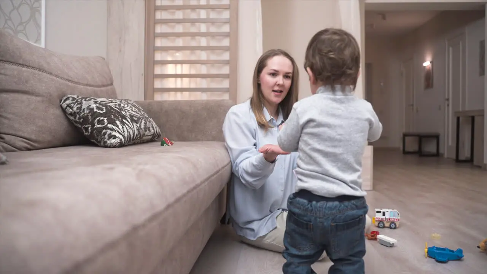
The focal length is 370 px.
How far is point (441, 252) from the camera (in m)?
1.62
